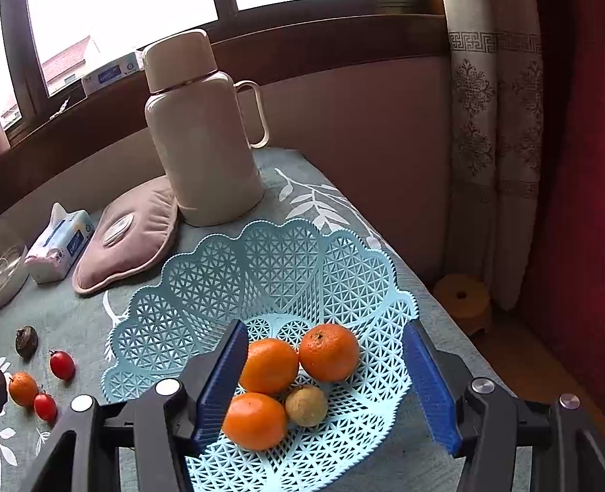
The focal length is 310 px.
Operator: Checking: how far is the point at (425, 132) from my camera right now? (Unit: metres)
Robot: roughly 0.751 m
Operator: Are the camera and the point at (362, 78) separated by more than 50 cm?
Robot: yes
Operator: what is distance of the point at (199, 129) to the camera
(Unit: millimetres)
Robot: roughly 331 mm
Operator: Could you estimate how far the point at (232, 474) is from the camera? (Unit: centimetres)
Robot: roughly 13.9 cm
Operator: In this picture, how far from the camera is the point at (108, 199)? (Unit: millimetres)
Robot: roughly 573 mm
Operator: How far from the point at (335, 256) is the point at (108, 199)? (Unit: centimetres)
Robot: roughly 56.5 cm
